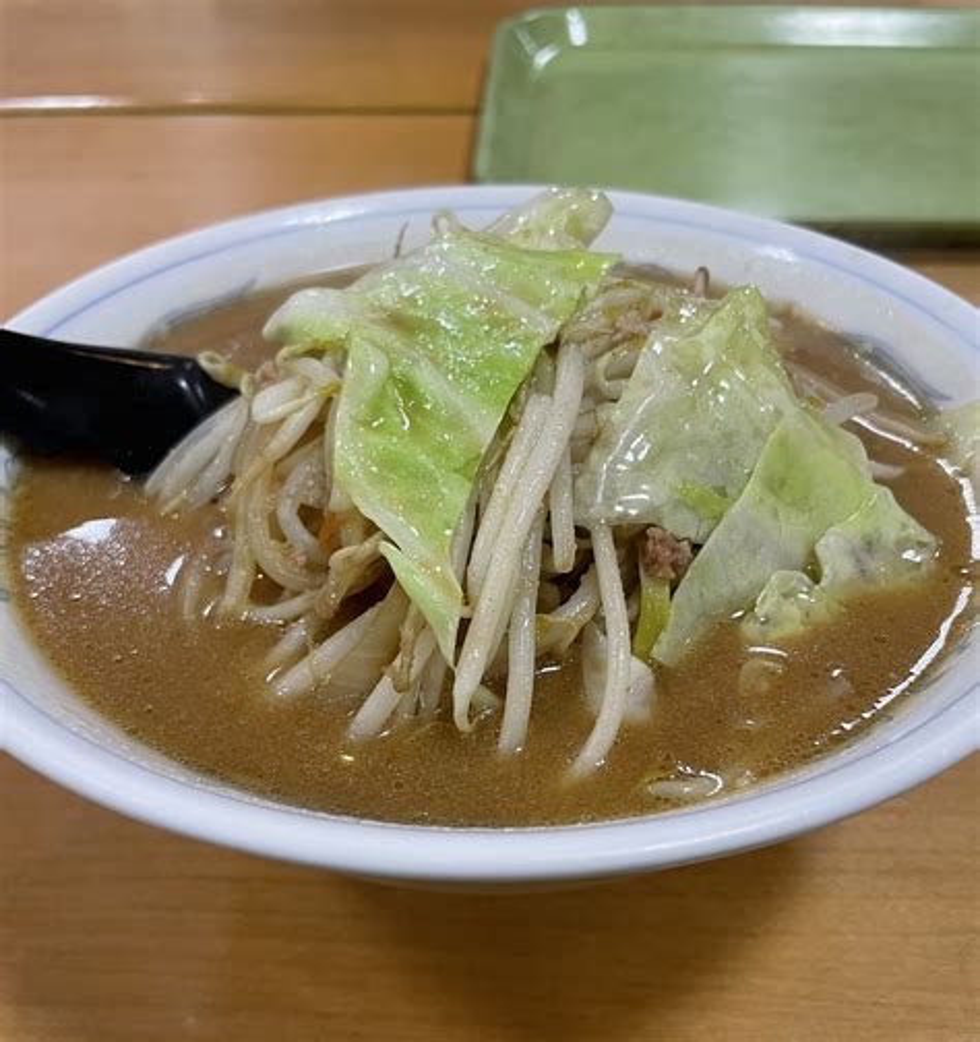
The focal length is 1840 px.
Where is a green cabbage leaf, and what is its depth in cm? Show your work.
Location: (441, 373)
Opposite edges: (383, 550), (544, 195)
Span in the image = sqrt((544 - 383)**2 + (550 - 195)**2) = 390 px
Real span ~ 7.5 cm
Distance from the camera = focal length * real span / span in the image = 1840 * 7.5 / 390 = 35.4 cm
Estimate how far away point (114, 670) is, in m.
0.343
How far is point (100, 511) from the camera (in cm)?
38.7
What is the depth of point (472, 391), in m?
0.349
